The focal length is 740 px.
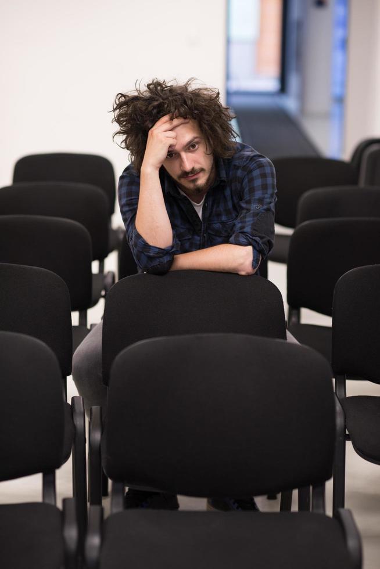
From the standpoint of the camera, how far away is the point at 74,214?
3525mm

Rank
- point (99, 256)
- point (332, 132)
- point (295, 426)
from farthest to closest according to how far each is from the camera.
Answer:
1. point (332, 132)
2. point (99, 256)
3. point (295, 426)

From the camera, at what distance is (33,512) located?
1.72 m

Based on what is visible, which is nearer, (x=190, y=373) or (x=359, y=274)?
(x=190, y=373)

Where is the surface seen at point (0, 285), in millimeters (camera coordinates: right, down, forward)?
(-601, 3, 2338)

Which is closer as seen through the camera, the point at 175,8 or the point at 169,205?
the point at 169,205

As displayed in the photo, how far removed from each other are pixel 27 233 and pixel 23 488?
3.23ft

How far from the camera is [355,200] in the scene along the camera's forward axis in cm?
352

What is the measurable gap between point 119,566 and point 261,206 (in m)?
1.26

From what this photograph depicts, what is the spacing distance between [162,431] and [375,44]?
6.12 metres

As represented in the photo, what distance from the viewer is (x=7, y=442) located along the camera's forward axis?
1.72m

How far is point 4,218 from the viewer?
9.59ft

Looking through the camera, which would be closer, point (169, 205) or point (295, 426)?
point (295, 426)

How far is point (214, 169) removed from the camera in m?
2.45

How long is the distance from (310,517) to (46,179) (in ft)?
10.0

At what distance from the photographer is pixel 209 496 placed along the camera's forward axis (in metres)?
1.72

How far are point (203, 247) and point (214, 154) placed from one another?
0.32 metres

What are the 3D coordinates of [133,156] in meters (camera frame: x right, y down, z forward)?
(-0.19, -0.43, 2.46)

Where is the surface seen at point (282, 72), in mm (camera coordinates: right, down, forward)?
(2082, -4787, 16688)

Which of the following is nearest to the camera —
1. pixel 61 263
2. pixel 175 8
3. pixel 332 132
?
pixel 61 263

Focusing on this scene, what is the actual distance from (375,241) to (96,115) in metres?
3.84

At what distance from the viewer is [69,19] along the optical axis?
6000 millimetres

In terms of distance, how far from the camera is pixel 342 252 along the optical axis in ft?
9.40
